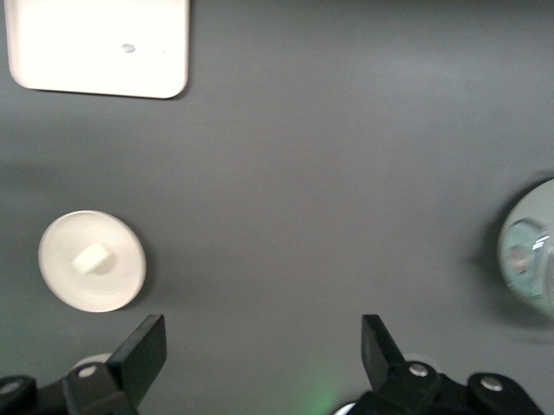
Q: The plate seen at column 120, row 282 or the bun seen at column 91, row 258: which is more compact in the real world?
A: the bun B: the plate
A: A: the bun
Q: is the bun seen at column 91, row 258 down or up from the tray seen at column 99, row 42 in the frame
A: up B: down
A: B: down
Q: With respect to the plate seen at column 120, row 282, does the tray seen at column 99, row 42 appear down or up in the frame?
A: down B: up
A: B: up
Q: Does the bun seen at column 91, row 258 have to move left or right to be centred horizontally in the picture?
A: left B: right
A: B: right
